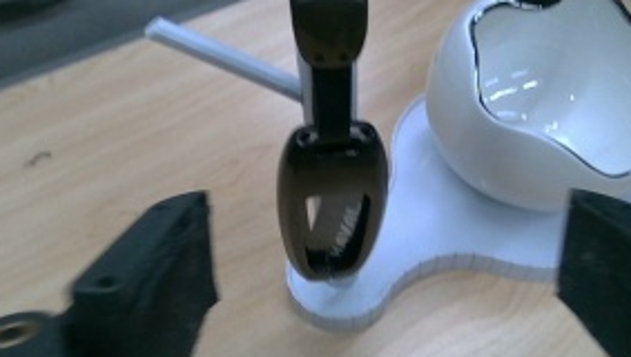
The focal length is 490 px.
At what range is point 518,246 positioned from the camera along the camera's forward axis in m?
0.264

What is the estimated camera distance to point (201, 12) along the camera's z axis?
1571 mm

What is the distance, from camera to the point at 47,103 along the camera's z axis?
15.30 inches

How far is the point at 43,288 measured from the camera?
0.913 feet

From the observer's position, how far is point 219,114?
0.370 metres

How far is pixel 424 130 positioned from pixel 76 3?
1667mm

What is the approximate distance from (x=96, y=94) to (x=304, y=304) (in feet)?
0.846

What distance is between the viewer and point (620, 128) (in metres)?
0.277

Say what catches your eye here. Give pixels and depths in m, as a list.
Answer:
- thin white peg (221, 50): 0.158 m
- bowl (556, 105): 0.308 m

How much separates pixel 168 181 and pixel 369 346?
173 millimetres

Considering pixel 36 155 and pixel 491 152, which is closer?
pixel 491 152

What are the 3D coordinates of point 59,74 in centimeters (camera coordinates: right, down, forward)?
(-21.3, -8.6, 41.3)

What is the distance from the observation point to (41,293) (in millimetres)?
277

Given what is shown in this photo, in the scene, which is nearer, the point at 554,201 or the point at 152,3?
the point at 554,201

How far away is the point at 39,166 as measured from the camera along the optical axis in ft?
1.128

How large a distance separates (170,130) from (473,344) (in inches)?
9.94

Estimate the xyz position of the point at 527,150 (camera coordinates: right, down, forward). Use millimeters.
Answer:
(100, -13, 223)

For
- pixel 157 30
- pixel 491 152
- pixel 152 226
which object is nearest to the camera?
pixel 152 226
